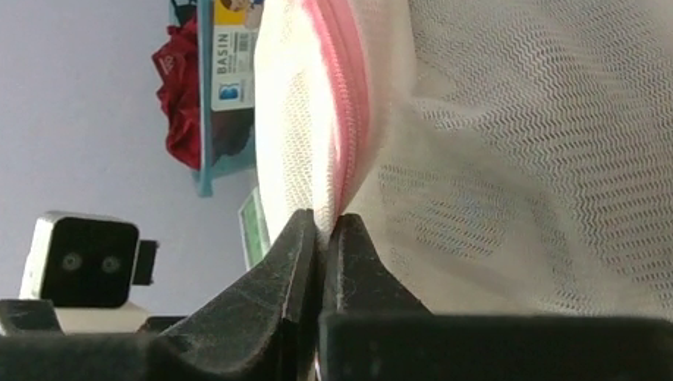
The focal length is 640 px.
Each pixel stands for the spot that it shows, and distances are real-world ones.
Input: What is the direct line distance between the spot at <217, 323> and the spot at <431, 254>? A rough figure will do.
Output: about 3 inches
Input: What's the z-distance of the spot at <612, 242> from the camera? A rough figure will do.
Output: about 6 inches
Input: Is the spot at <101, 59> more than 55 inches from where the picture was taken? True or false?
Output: false
